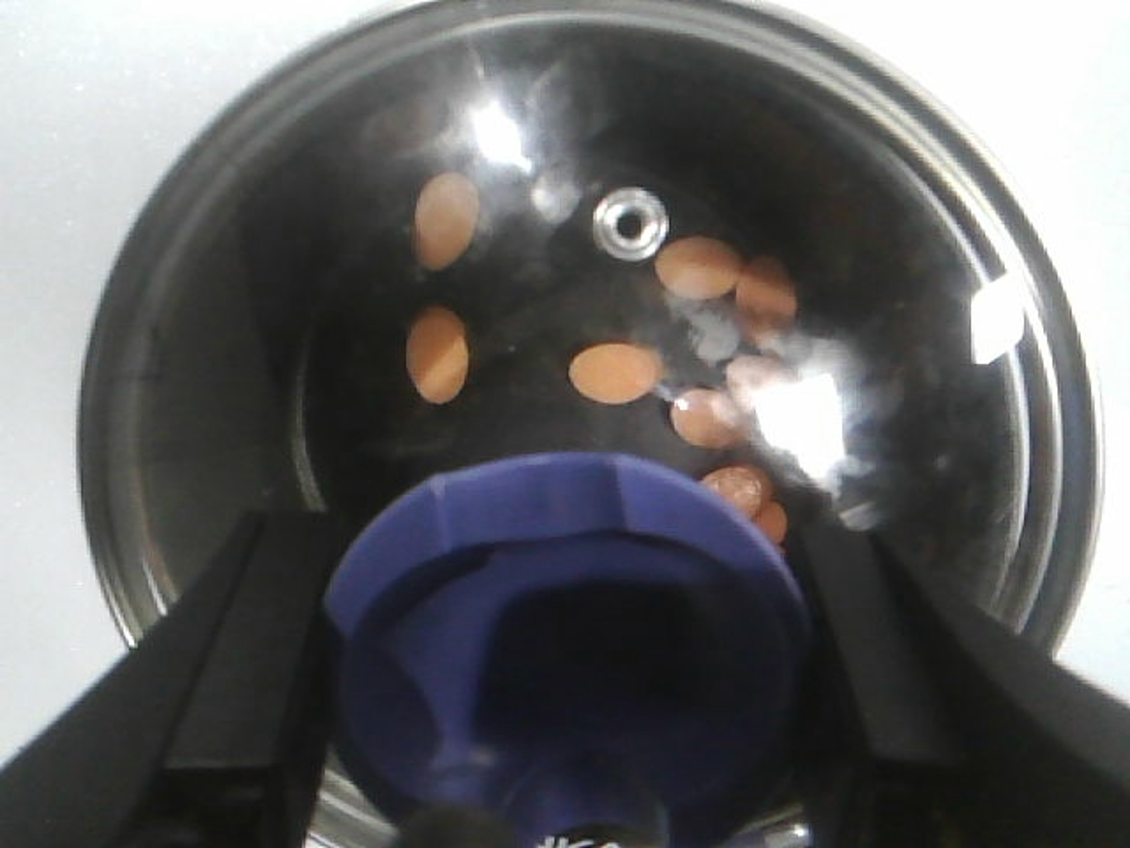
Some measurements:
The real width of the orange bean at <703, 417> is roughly 20 mm.
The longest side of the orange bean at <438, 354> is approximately 27 mm.
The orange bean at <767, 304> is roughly 16 mm across.
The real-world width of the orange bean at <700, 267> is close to 24 mm.
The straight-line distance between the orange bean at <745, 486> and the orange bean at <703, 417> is 24 mm.
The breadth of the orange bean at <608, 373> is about 17 mm.
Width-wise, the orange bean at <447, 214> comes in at 16 mm.
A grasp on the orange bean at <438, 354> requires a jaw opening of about 17 mm.
